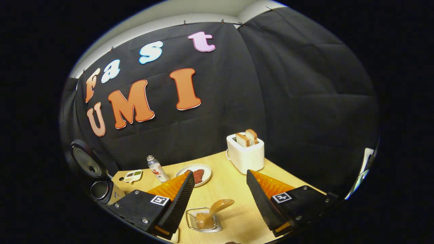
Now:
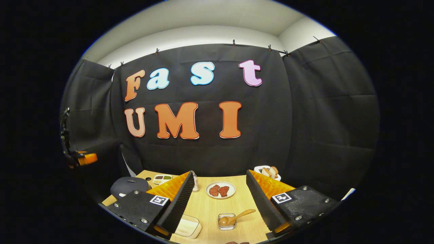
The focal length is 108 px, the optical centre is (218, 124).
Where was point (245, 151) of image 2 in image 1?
[212, 123]
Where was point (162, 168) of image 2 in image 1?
[132, 164]
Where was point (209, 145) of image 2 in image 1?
[168, 123]
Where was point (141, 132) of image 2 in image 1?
[102, 129]
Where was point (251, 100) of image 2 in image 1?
[206, 65]
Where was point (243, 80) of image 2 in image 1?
[193, 48]
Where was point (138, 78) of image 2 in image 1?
[95, 76]
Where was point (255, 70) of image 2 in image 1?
[207, 39]
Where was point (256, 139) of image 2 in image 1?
[221, 106]
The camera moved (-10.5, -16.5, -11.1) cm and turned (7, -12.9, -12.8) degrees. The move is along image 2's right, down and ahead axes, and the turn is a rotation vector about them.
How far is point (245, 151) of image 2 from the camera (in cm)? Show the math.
In image 1: (212, 123)
Lens distortion: too large to triangulate
Depth by eye ≈ 84.7 cm
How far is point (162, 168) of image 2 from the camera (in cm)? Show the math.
In image 1: (132, 164)
Lens distortion: too large to triangulate
Depth by eye ≈ 86.0 cm
